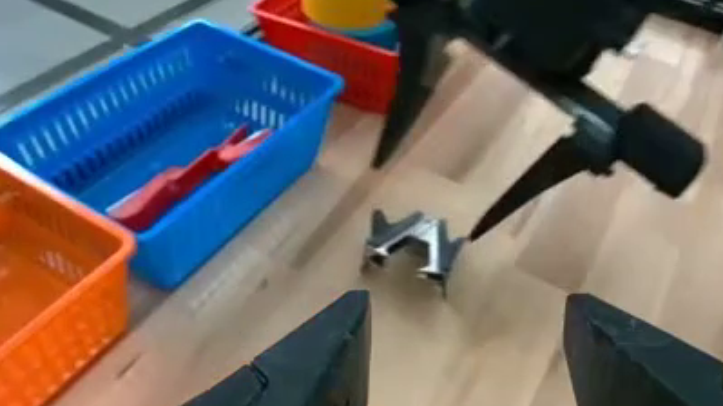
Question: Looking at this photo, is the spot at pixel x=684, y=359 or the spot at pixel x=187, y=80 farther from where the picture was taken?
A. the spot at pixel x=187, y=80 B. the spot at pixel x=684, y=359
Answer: A.

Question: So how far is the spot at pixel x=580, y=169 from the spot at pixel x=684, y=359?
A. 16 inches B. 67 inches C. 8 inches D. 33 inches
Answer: C.

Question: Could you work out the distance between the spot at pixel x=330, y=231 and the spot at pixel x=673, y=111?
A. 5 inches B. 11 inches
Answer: B.

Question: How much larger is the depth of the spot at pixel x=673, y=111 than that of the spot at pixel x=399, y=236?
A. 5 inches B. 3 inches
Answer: A.

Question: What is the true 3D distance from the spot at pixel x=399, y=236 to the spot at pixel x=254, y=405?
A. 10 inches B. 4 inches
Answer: A.

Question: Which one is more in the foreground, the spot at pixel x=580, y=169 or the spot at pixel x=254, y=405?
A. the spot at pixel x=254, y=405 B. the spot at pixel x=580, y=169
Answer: A.

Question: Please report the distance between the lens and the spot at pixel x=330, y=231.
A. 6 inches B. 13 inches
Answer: B.

